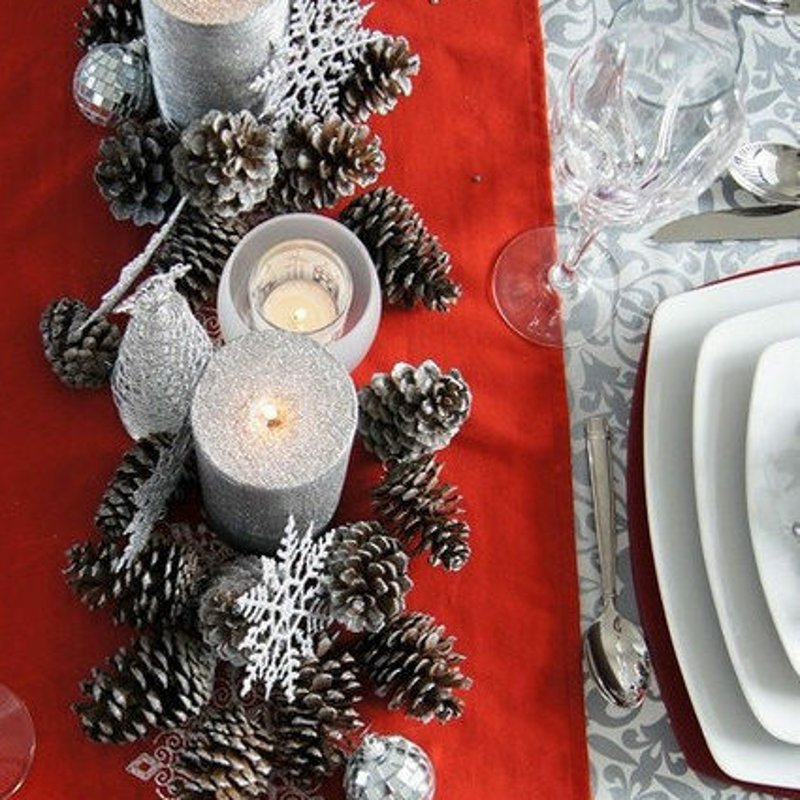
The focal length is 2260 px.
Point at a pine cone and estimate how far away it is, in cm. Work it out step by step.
Position in the image: (144, 575)
Opposite edges: (70, 584), (208, 565)
Span in pixels = sqrt((208 - 70)^2 + (584 - 565)^2) = 139 px
Physical span: about 7.1 cm
Distance = focal length * physical span / span in pixels = 2260 * 7.1 / 139 = 115.4 cm
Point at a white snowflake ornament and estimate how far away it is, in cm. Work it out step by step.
Position in the image: (285, 612)
Opposite edges: (264, 691), (311, 524)
Span in pixels = sqrt((311 - 264)^2 + (691 - 524)^2) = 173 px
Physical span: about 8.6 cm
Distance = focal length * physical span / span in pixels = 2260 * 8.6 / 173 = 112.3 cm
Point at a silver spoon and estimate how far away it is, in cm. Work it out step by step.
Position in the image: (612, 629)
Opposite edges: (593, 418), (624, 704)
Span in pixels = sqrt((624 - 593)^2 + (704 - 418)^2) = 288 px
Physical span: about 15.0 cm
Distance = focal length * physical span / span in pixels = 2260 * 15.0 / 288 = 117.7 cm
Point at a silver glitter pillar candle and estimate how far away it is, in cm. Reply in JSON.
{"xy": [211, 0], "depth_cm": 113.6}
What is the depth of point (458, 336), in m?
1.257
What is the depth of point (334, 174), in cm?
122.8
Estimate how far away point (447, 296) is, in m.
1.232
